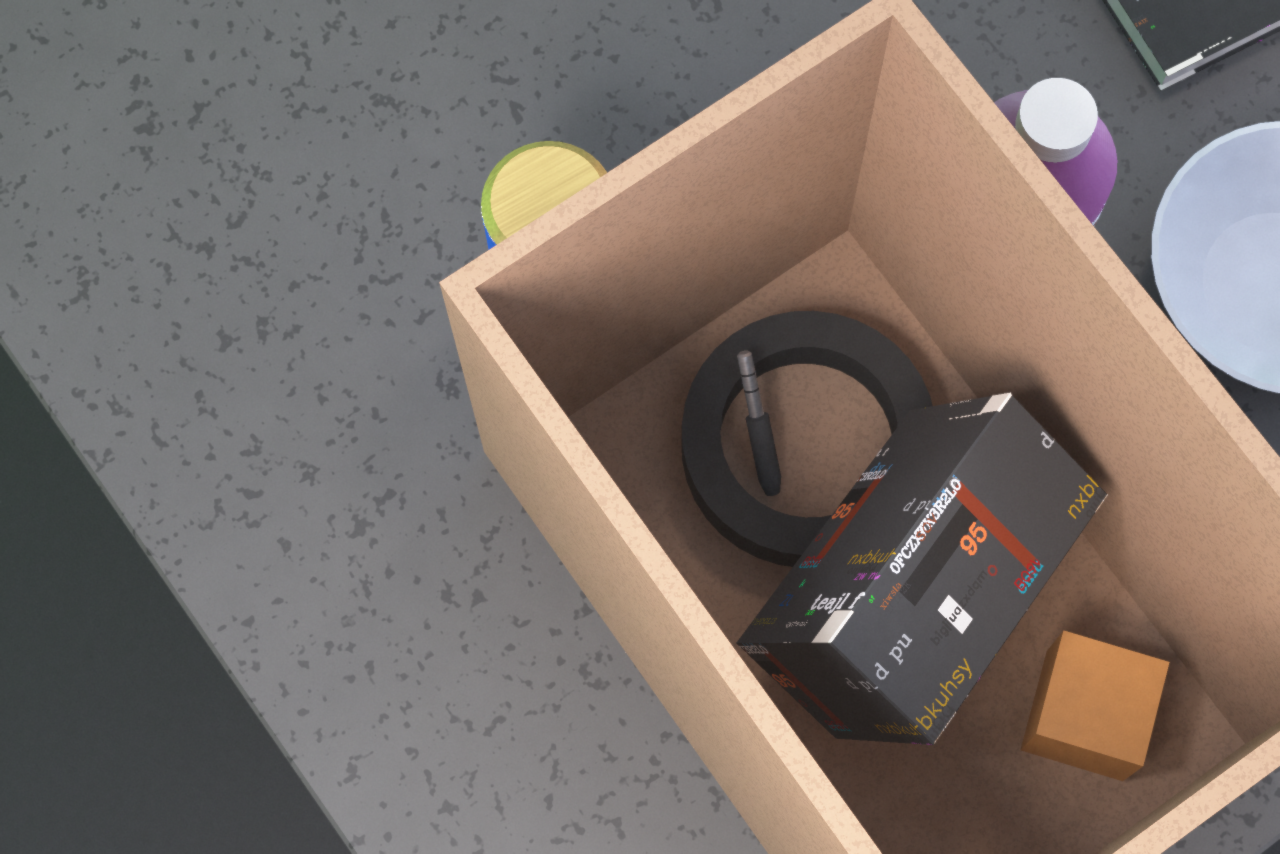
In camera coordinates, the box at (924, 571) has a depth of 89.9cm.
The block at (1095, 706) lies at a distance from the plug at (759, 429) of about 18.2cm.
Seen from the camera, the block at (1095, 706) lies at a depth of 96.4cm.
In the real scene, the spot at (1276, 850) and the box at (924, 571) are separated by 85.2cm, point to point.
From the lens, the plug at (759, 429) is about 101.7cm away.
The camera depth at the spot at (618, 366) is 102.8cm.
The spot at (1276, 850) has a depth from the camera of 164.7cm.
